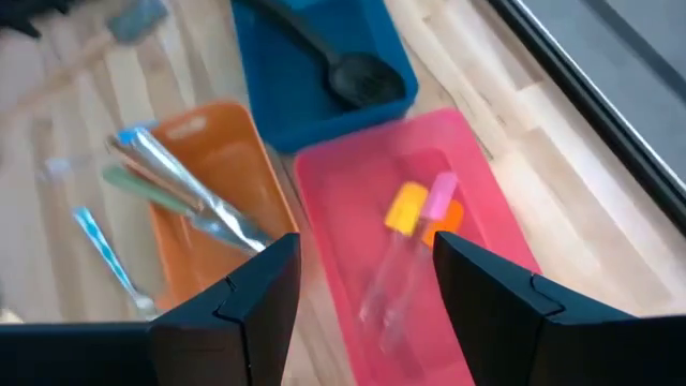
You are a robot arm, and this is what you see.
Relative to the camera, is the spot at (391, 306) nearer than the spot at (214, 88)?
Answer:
yes
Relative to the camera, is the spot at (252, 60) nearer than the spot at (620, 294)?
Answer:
no
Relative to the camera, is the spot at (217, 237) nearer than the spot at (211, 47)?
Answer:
yes
